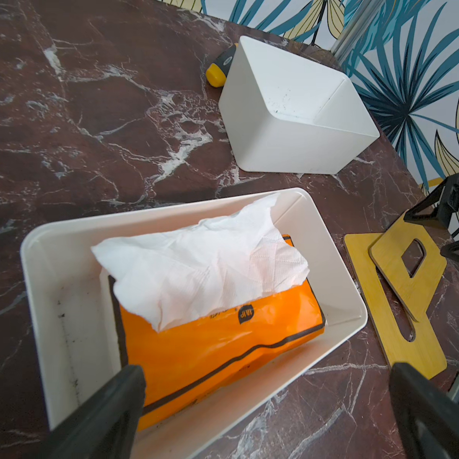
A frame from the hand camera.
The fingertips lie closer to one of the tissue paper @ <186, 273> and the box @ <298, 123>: the tissue paper.
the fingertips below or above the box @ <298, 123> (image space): Below.
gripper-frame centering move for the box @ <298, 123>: Right by 38 mm; up by 55 mm.
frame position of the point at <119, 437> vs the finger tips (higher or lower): Lower.
